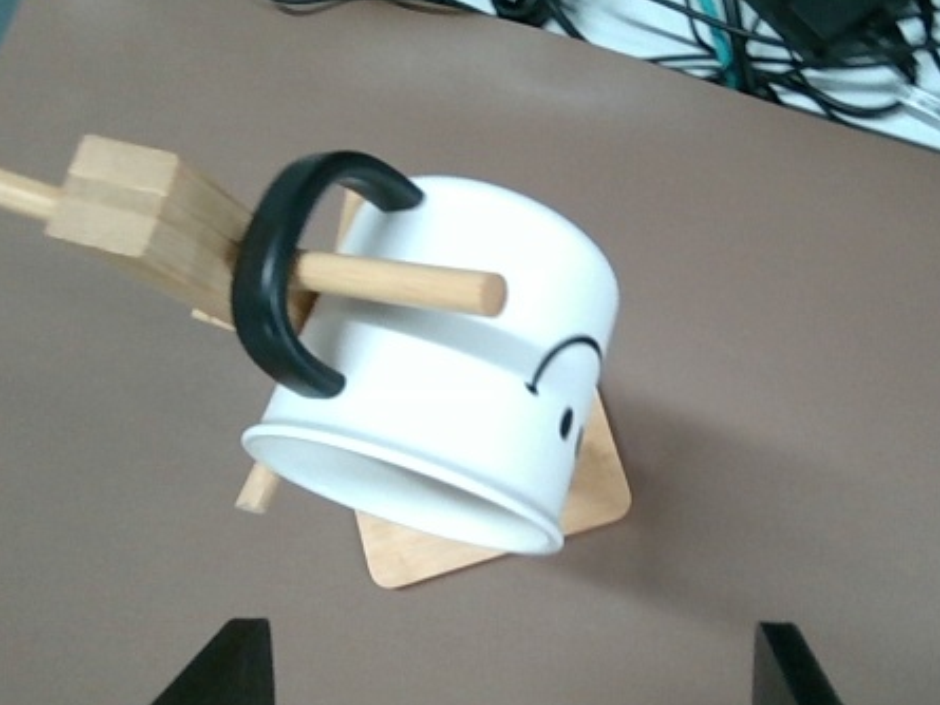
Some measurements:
- How far to the side of the end effector does the cup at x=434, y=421 lie?
A: 2.1 centimetres right
B: 2.1 centimetres left
- B
- Sideways distance, fingertips to the wooden stand at x=132, y=205?
A: 8.4 centimetres left
B: 8.4 centimetres right
- A
- how far in front of the tool tip is the wooden stand at x=132, y=205, along the approach
- 2.1 centimetres
- So how far away from us is the cup in this picture?
A: 19.7 centimetres
B: 39.6 centimetres
C: 79.4 centimetres
- A
- Please tell me if, in the camera image, the end effector must shift up or down to be aimed at the wooden stand at x=132, y=205.
A: down
B: up
- B
